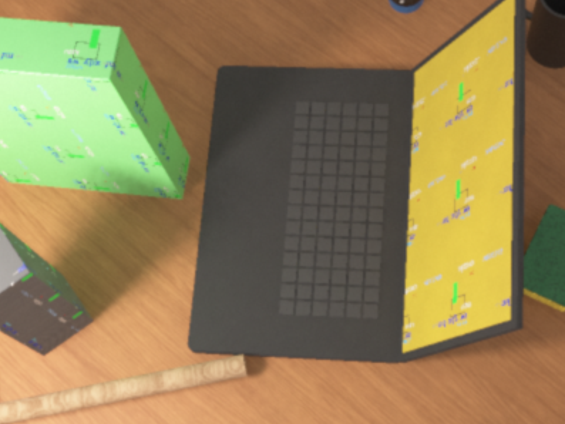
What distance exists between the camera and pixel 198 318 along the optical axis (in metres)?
1.11

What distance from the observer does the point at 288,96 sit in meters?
1.20

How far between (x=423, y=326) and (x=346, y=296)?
0.11m

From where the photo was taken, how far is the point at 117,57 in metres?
0.91

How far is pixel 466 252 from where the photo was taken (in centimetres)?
98.4

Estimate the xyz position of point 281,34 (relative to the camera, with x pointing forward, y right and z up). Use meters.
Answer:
(1.239, -0.001, 0.220)

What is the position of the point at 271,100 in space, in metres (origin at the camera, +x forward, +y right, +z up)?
(1.196, -0.013, 0.135)

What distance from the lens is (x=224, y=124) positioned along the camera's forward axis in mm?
1193

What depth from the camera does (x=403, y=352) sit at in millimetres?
1063

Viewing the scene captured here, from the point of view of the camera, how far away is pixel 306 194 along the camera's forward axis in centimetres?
114.9

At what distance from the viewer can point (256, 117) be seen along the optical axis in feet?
3.91

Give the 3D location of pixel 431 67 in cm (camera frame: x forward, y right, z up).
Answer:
(113.8, 17.3, 16.7)

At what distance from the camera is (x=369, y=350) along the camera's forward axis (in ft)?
3.54
